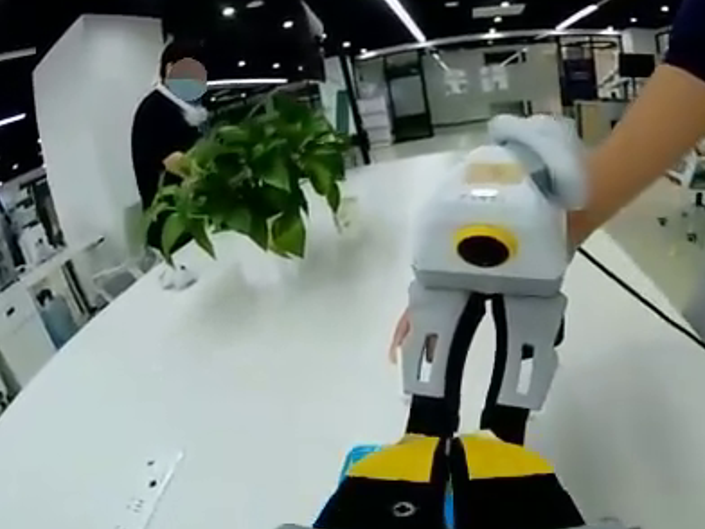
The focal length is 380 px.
[request] Let me check the distance from the potted plant seen at (250, 175) to the spot at pixel (421, 348). (in m) Reply in plain English.
[reply] Close to 0.45 m.
[request] camera to the potted plant seen at (250, 175) distance pls
(in m) Reply in plain English.
[reply] 0.55 m from the camera.
[request] Which one is less deep in the scene, the spot at pixel (124, 177) or the spot at pixel (220, 475)? Reply in plain English.
[reply] The spot at pixel (220, 475), by the look of it.
[request] Tell me which of the spot at pixel (259, 438) and the spot at pixel (457, 69) is more distant from the lens. Reply in plain English.
[reply] The spot at pixel (457, 69), by depth.
[request] What margin of depth does the spot at pixel (421, 348) have over the spot at pixel (466, 475) in m? Reply in plain English.
[reply] Around 0.10 m deeper.
